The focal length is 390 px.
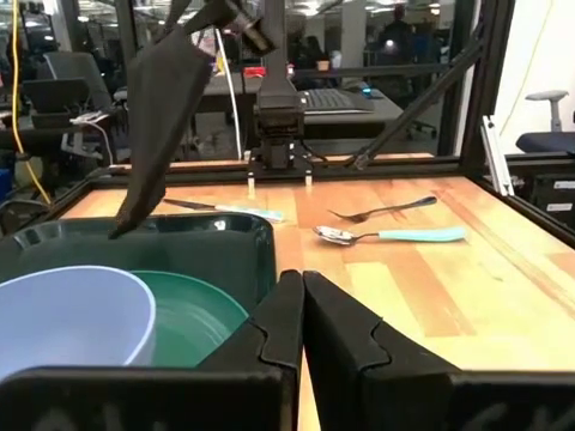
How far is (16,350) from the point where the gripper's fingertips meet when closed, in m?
0.26

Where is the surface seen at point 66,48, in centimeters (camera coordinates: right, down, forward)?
(-186.1, -140.8, 314.4)

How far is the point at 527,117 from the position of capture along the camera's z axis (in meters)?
3.18

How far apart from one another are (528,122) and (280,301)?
3732 mm

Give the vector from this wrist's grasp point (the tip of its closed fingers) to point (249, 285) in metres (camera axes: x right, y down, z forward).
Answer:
(-0.045, 0.055, 0.307)

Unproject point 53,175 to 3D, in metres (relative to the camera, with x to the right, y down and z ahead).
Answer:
(-1.837, -0.315, 2.920)

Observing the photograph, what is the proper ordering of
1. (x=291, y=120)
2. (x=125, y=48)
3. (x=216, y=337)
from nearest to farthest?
(x=216, y=337) < (x=291, y=120) < (x=125, y=48)

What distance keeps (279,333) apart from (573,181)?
0.95m

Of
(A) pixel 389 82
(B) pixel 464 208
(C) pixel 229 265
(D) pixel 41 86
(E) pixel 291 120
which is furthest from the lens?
(A) pixel 389 82

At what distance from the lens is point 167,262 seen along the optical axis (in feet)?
1.52

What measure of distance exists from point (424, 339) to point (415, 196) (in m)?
0.39

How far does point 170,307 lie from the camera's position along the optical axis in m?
0.35

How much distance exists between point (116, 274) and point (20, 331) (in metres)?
0.08

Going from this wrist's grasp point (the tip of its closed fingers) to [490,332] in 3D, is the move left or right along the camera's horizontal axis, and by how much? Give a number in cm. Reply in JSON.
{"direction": "right", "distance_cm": 17.5}

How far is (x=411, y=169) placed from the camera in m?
0.81

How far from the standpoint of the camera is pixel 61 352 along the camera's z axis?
0.28m

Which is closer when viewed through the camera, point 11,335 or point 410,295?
point 11,335

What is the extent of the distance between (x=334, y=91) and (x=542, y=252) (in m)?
1.19

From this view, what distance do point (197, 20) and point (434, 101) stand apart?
486 mm

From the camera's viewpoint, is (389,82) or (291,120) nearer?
(291,120)

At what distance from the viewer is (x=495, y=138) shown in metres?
0.76

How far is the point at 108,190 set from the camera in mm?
743

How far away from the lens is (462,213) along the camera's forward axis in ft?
2.04

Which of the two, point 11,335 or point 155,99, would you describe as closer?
point 11,335

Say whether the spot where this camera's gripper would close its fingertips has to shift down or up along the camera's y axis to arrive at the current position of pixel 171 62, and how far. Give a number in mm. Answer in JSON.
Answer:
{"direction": "up", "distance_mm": 174}

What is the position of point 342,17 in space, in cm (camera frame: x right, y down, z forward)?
(50.7, -186.6, 368.6)

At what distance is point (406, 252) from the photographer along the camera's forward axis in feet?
1.64
